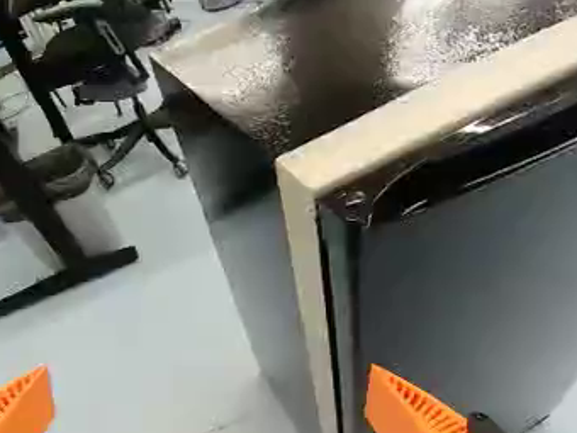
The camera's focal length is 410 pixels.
How far is the fridge door at (537, 252) from where the picture was taken (cm)?
Answer:
36.3
How far is the spot at (328, 355) from where the picture was taken (cm)?
Answer:
37.7
How far is the spot at (263, 272) from where the picture was taken (cm)?
Answer:
46.0
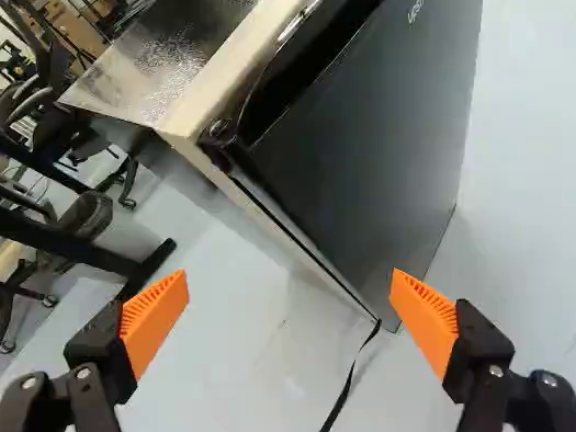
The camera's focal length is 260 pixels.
How far is the fridge at (256, 43) from where the picture was taken (cm)?
Answer:
17.2
How far is the spot at (515, 74) from where the picture was taken (cm)?
Answer:
99.1
How far is the spot at (139, 138) from where the picture was taken (cm)?
Answer:
25.0
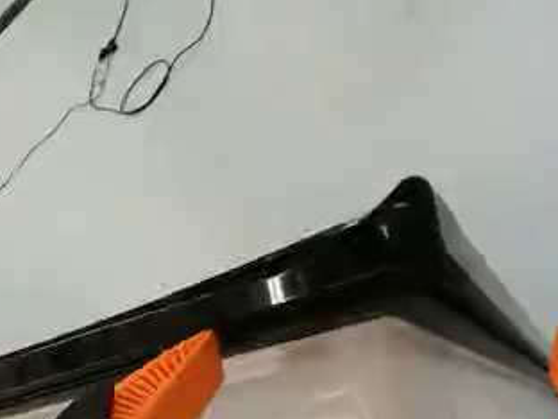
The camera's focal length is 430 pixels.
How far is the spot at (226, 197) from where the picture was taken (cm)?
Answer:
155.3
How far is the spot at (229, 187) from where the picture was taken (cm)?
Answer:
156.6
How far is the spot at (346, 81) from where the picture was taken (cm)?
Answer:
143.5
